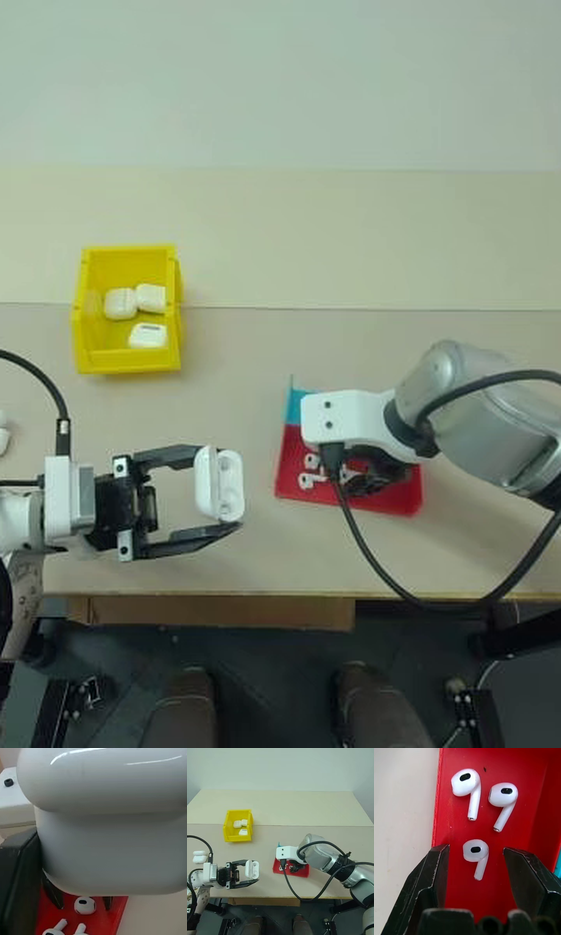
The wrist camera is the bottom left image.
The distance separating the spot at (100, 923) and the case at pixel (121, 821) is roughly 7.0 inches.
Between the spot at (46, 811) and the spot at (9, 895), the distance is 1.1 inches.
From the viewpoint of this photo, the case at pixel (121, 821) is 3.4 inches away.
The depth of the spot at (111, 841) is 3.5 inches.
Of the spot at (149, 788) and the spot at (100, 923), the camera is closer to the spot at (149, 788).
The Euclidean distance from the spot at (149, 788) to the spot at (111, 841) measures 0.8 inches.
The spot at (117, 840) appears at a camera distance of 3.5 inches.
